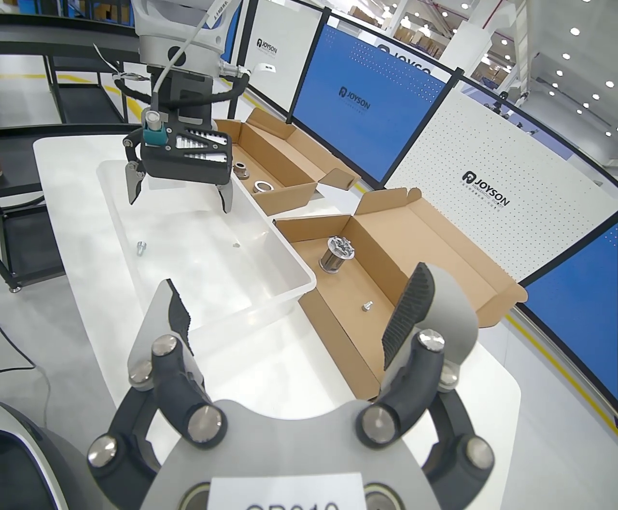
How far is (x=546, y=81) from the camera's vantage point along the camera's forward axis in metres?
3.663

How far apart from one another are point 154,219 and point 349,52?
2483 mm

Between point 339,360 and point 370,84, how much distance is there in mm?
2385

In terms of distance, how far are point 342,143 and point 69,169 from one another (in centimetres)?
230.5

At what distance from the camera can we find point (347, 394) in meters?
0.317

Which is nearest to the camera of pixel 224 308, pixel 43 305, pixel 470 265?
pixel 224 308

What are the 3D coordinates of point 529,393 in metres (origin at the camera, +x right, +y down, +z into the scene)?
(1.457, 0.910, 1.409)

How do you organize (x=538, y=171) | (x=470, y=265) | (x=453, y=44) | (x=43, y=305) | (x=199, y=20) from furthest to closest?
1. (x=453, y=44)
2. (x=538, y=171)
3. (x=43, y=305)
4. (x=470, y=265)
5. (x=199, y=20)

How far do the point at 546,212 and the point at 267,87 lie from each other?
3.084 metres

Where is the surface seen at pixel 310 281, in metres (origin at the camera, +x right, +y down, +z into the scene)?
(0.009, 0.041, 0.313)

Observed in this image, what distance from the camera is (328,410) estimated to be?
0.296m

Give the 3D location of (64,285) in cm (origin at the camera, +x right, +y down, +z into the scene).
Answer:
(-89.8, 12.4, 84.4)

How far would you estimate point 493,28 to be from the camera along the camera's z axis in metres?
3.396

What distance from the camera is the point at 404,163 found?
2.031 metres

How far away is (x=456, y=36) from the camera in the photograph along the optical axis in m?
3.656

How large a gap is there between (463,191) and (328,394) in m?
2.018

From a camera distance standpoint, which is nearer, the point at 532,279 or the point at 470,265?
the point at 470,265

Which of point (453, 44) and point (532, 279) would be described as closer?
point (532, 279)

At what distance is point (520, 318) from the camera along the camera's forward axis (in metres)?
1.751

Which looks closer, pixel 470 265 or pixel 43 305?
pixel 470 265

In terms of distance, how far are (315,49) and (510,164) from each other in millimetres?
2030

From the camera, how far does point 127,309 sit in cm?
28.4

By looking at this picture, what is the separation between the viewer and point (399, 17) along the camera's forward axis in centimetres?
408.4
